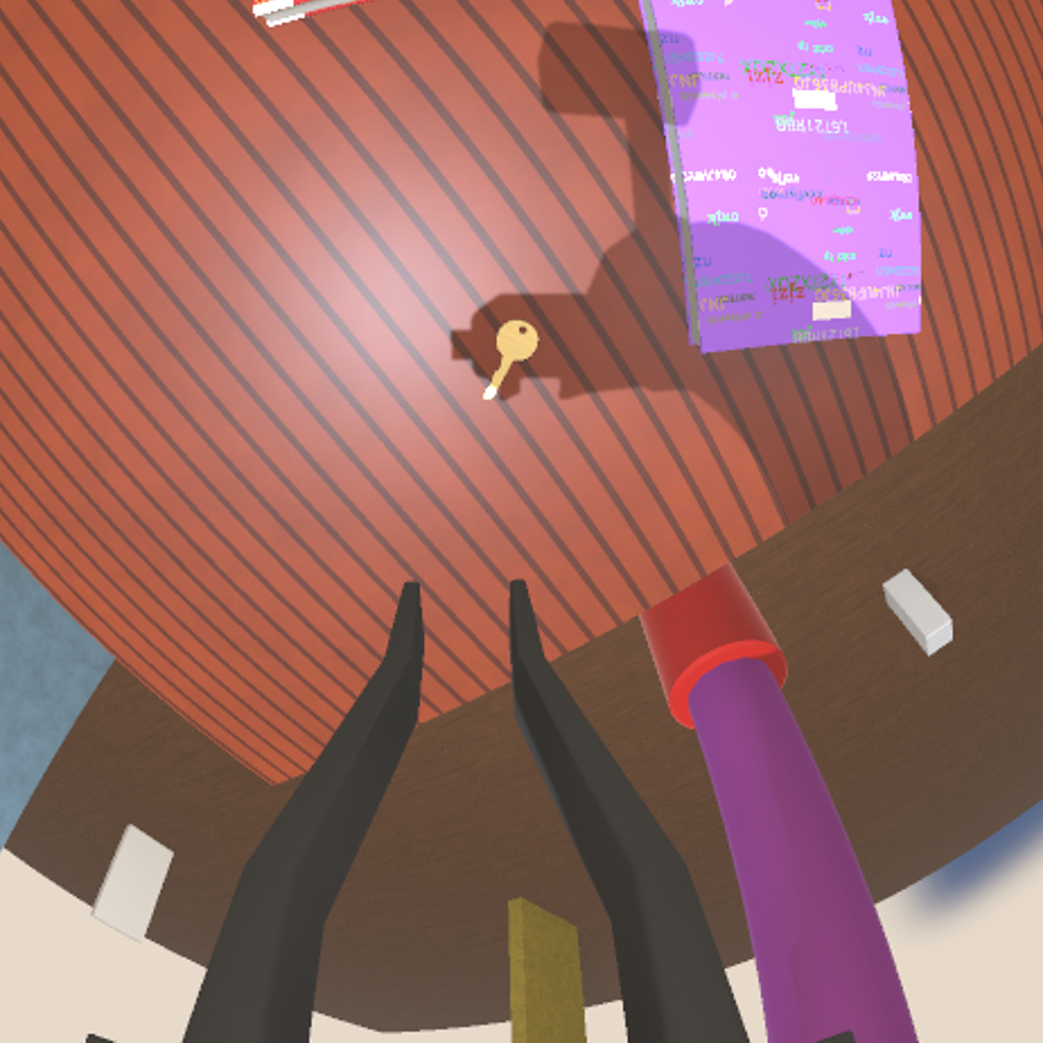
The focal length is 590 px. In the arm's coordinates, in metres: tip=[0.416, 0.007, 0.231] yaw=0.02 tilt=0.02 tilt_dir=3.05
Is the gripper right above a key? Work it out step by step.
Key: at (511, 348)
Where the gripper would land: (473, 411)
Gap right in the image ≈ 0.020 m
Gap up in the image ≈ 0.034 m
Image right, in the arm's axes = (cos(yaw), sin(yaw)) = (cos(0.02), sin(0.02)) = (1.000, 0.020)
Image up, in the arm's axes = (-sin(yaw), cos(yaw)) = (-0.020, 1.000)
Move = gap right · image right + gap up · image up = 0.020 · (1.000, 0.020) + 0.034 · (-0.020, 1.000) = (0.019, 0.034) m
Target = tip + move = (0.416, 0.007) + (0.019, 0.034) = (0.435, 0.041) m
Distance to move = √(0.019² + 0.034²) = 0.039 m
Lined up (within 0.02 m)? 0.039 ≥ 0.02, so no
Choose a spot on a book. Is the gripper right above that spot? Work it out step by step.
Book: at (784, 147)
Where the gripper would land: (473, 411)
Gap right in the image ≈ 0.149 m
Gap up in the image ≈ 0.141 m
Image right, in the arm's axes = (cos(yaw), sin(yaw)) = (cos(0.02), sin(0.02)) = (1.000, 0.020)
Image up, in the arm's axes = (-sin(yaw), cos(yaw)) = (-0.020, 1.000)
Move = gap right · image right + gap up · image up = 0.149 · (1.000, 0.020) + 0.141 · (-0.020, 1.000) = (0.146, 0.144) m
Target = tip + move = (0.416, 0.007) + (0.146, 0.144) = (0.562, 0.151) m
Distance to move = √(0.146² + 0.144²) = 0.205 m
Lined up (within 0.02 m)? 0.205 ≥ 0.02, so no
